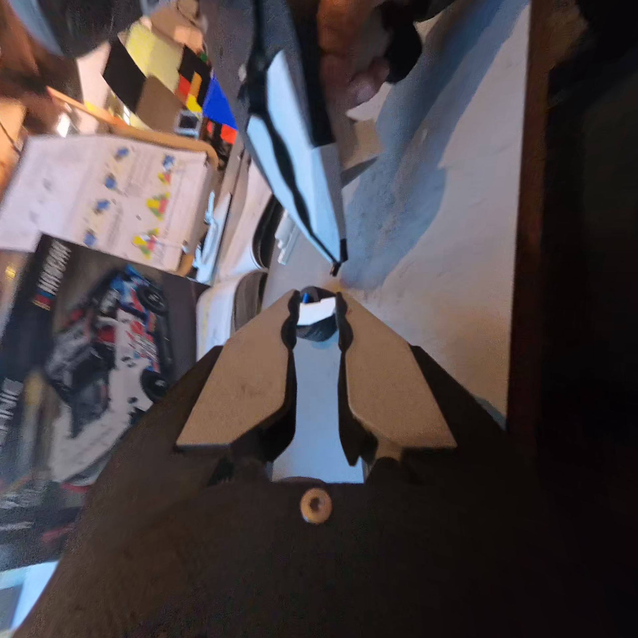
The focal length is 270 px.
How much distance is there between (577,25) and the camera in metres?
0.348

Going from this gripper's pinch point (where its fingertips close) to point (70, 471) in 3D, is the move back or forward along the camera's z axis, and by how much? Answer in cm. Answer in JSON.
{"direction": "forward", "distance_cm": 24.7}

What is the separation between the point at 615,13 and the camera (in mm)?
308

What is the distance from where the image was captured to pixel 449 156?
161 millimetres

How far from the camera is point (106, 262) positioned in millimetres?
423

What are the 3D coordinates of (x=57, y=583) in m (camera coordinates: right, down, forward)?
(-0.043, 0.043, 0.044)

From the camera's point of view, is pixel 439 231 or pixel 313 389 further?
pixel 313 389

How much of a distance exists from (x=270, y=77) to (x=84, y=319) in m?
0.450

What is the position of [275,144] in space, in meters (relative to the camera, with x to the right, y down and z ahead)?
(-0.026, -0.105, 0.161)

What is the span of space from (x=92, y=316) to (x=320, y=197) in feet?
1.463

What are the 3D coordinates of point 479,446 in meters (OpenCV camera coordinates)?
(0.038, 0.030, 0.064)

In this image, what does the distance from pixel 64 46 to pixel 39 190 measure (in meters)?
0.700

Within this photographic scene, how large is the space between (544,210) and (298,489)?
0.716 feet

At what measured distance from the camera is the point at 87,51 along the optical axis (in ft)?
0.406

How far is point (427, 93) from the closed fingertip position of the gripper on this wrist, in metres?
0.167

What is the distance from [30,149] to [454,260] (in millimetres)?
959

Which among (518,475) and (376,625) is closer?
(376,625)

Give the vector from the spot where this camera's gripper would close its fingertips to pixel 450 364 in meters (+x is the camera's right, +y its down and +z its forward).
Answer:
(0.065, 0.037, -0.020)

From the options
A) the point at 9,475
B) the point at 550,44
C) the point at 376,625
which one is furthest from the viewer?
the point at 9,475

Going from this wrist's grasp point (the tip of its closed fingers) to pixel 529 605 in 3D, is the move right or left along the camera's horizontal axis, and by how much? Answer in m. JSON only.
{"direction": "right", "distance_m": 0.031}

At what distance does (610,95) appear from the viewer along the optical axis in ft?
0.543

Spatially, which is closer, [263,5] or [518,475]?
[518,475]

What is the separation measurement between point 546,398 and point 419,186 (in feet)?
0.453

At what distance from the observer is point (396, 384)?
8.0 centimetres

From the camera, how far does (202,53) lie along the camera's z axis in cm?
431.1

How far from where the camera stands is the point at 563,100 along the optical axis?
0.184m

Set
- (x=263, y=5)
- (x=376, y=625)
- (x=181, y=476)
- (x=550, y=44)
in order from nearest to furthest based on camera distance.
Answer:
(x=376, y=625) → (x=181, y=476) → (x=263, y=5) → (x=550, y=44)
